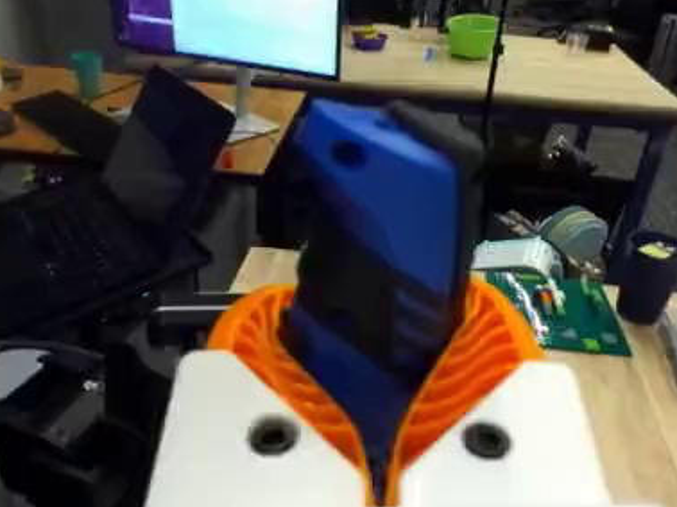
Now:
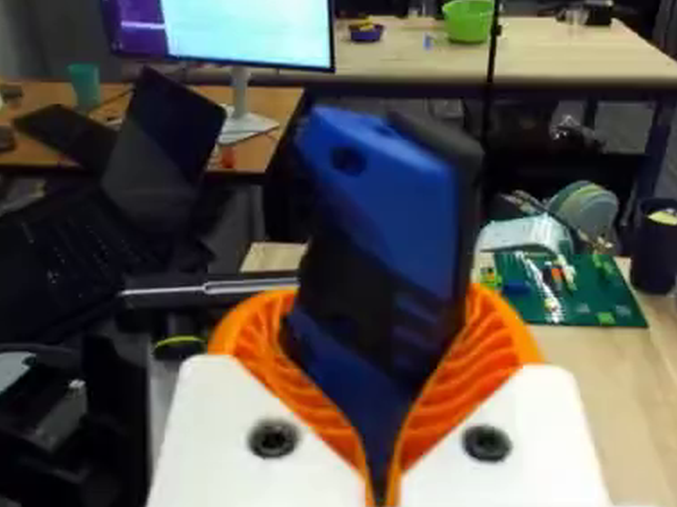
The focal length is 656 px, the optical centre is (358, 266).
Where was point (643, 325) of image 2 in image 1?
[628, 353]
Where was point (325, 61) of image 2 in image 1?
[330, 67]
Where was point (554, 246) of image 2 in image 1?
[544, 269]
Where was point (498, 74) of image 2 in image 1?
[497, 92]
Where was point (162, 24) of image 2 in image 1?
[170, 19]
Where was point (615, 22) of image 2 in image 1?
[613, 47]
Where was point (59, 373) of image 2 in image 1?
[74, 373]
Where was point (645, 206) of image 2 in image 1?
[636, 239]
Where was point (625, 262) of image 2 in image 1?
[613, 290]
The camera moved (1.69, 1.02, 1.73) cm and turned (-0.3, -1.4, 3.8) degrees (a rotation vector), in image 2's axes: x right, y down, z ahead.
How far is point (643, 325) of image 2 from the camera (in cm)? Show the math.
In image 1: (628, 353)
Lens distortion: small
Without the rotation = (628, 353) rotated by (0.3, 1.4, -3.8) degrees = (652, 332)
Disparity in x = 652 - 643 = 9 px, too small to triangulate
Estimated depth ≈ 77.0 cm
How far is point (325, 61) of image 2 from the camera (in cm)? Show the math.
In image 1: (330, 67)
Lens distortion: small
Without the rotation = (330, 67) rotated by (0.3, 1.4, -3.8) degrees = (333, 65)
Disparity in x = 333 - 325 = 8 px, too small to triangulate
Estimated depth ≈ 160.0 cm
